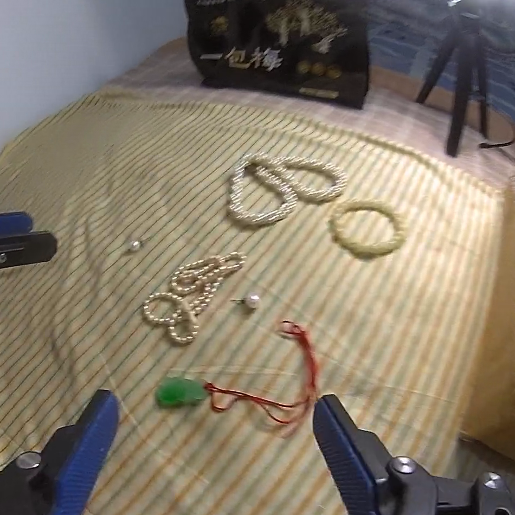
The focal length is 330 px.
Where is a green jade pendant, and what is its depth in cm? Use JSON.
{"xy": [179, 392], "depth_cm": 19.2}
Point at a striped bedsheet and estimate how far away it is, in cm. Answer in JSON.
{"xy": [210, 499], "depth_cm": 16.0}
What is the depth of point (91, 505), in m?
0.165
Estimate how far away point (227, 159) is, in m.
0.298
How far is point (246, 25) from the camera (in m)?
0.304
